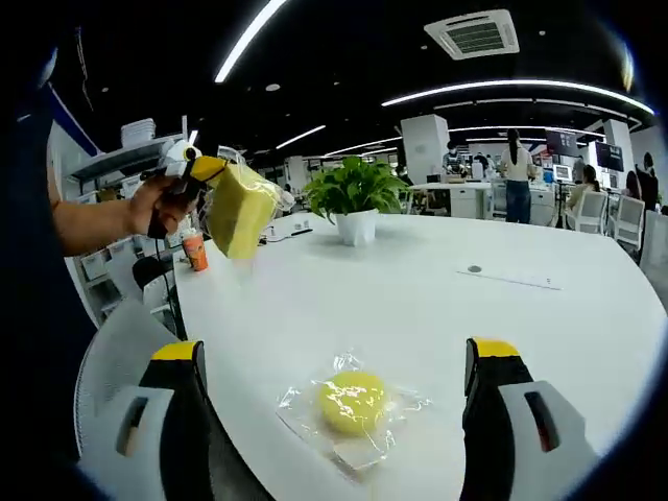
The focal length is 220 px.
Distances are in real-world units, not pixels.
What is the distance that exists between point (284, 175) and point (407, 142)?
11.828ft

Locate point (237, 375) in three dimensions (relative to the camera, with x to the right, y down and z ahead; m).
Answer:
(-0.156, 0.204, 0.281)

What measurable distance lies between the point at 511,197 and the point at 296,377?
283.6 cm

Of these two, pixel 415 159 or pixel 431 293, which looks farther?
pixel 415 159

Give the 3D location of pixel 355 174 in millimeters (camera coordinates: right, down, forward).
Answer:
(67, -244, 719)

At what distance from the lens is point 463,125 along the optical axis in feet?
16.017

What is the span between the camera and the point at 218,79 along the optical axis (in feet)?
6.264

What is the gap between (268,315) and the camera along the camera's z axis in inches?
17.53

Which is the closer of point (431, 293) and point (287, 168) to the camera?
point (431, 293)

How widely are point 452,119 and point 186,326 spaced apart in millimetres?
7131

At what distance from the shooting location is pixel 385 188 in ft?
2.477

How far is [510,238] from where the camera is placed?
0.623m

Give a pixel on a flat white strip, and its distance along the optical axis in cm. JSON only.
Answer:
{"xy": [505, 277], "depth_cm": 41.1}

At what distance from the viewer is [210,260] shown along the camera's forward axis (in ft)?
3.104

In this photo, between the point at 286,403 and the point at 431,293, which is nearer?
the point at 286,403

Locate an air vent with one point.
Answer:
(474, 33)

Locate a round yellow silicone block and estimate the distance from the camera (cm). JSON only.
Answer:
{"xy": [352, 402], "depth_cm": 18.9}

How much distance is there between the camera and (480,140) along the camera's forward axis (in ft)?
16.599

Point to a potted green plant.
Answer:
[355,198]

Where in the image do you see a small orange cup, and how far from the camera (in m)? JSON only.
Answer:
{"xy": [193, 251], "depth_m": 0.777}

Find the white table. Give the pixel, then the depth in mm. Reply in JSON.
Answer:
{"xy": [418, 302], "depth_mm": 414}

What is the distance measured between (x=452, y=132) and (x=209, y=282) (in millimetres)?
7114

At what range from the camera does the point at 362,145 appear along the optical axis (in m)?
5.717
